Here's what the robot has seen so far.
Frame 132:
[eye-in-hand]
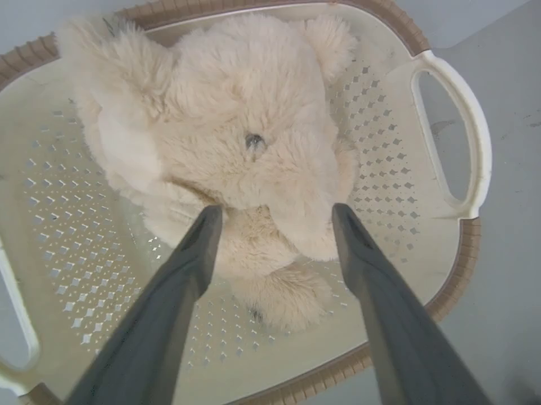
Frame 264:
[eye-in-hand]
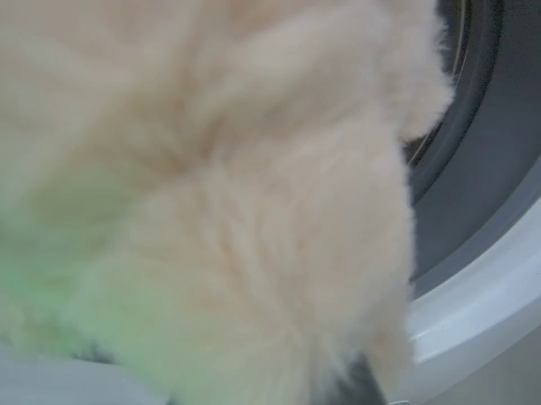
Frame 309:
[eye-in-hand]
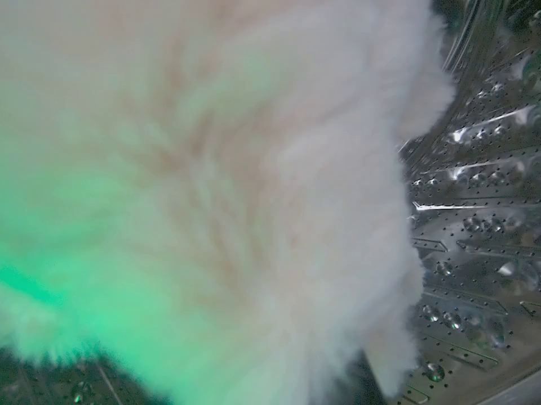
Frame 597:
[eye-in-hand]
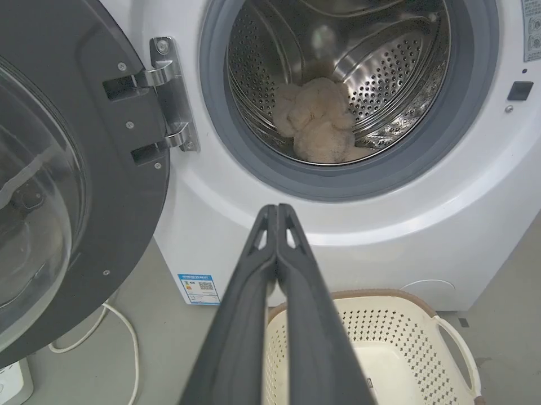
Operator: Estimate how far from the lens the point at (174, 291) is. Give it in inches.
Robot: 26.9 in
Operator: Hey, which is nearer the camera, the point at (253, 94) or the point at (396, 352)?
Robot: The point at (396, 352)
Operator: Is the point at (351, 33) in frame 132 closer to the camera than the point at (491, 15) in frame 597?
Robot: Yep
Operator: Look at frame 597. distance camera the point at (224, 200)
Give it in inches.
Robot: 17.3 in
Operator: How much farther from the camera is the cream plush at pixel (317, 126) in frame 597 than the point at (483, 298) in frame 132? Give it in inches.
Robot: 8.8 in
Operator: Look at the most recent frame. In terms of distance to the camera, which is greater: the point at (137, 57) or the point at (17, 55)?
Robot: The point at (137, 57)
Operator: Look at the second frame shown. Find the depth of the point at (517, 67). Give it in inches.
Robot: 5.2 in
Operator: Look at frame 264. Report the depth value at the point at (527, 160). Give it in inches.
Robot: 5.4 in
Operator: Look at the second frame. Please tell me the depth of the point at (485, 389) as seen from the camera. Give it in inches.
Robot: 19.6 in
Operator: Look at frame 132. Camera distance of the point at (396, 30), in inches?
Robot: 6.8 in
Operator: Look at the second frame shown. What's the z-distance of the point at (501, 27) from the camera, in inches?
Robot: 5.3 in
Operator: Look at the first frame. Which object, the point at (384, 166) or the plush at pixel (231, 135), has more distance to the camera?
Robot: The point at (384, 166)
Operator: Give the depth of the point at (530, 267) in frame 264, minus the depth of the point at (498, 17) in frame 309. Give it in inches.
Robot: -2.7 in
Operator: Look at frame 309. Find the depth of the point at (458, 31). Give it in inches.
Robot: 11.3 in
